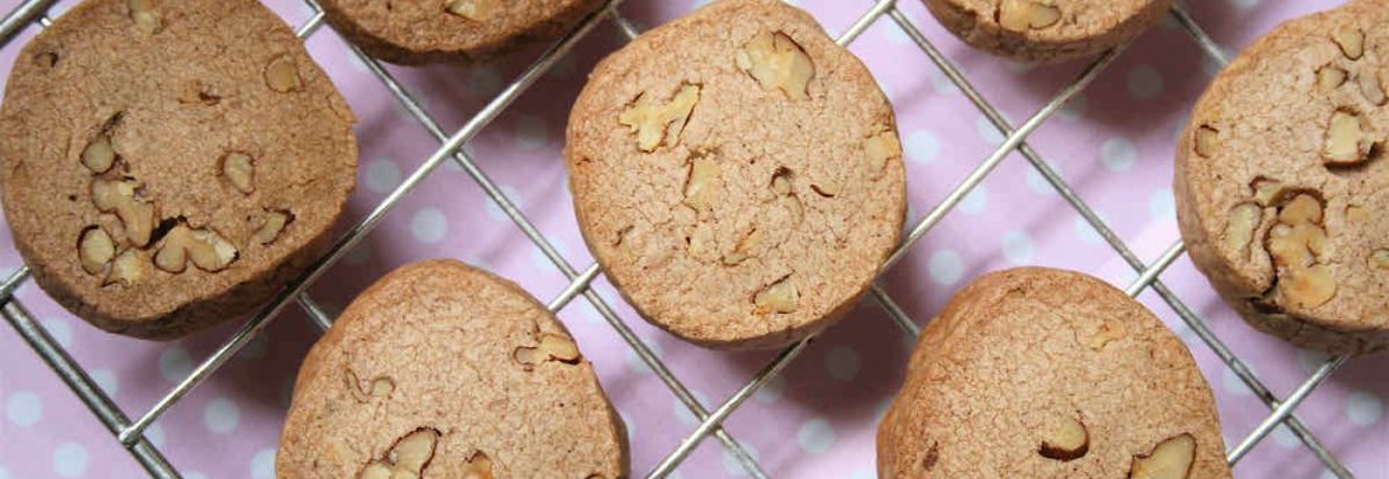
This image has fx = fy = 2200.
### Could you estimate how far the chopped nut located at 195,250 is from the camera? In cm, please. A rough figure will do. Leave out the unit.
32

